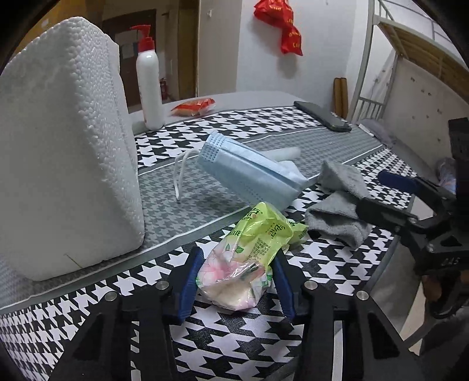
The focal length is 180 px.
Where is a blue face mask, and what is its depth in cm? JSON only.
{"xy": [258, 179], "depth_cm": 13.6}
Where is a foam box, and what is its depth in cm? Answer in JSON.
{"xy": [85, 199], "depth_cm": 7.6}
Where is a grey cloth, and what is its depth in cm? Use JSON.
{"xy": [334, 216], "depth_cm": 14.5}
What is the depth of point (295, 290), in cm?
7.4
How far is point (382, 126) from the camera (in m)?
1.123
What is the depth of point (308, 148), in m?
0.255
